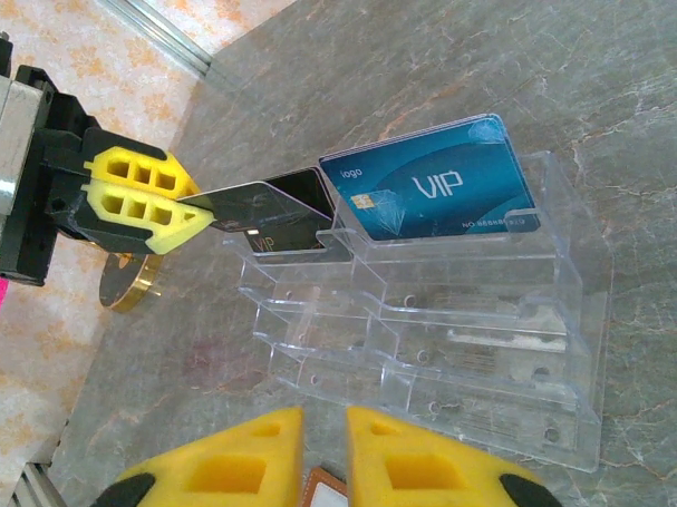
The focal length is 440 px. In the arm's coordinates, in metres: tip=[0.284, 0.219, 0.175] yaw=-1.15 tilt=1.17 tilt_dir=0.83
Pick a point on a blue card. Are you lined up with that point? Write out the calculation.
Blue card: at (450, 178)
Spot straight below the gripper: (567, 479)
Offset right in the picture ≈ 0.014 m (measured in the arm's xy plane; from this camera angle, the point appears left of the landing spot)
Offset up in the picture ≈ 0.101 m
Picture right, in the arm's axes = (cos(yaw), sin(yaw)) = (cos(-1.15), sin(-1.15)) = (0.408, -0.913)
Picture up, in the arm's axes = (-sin(yaw), cos(yaw)) = (0.913, 0.408)
Move = offset right × picture right + offset up × picture up = 0.014 × (0.408, -0.913) + 0.101 × (0.913, 0.408) = (0.098, 0.028) m
Goal = tip + move = (0.284, 0.219) + (0.098, 0.028) = (0.382, 0.247) m
Length of the move = √(0.098² + 0.028²) = 0.102 m
Lined up (within 0.02 m)? 0.102 ≥ 0.02, so no
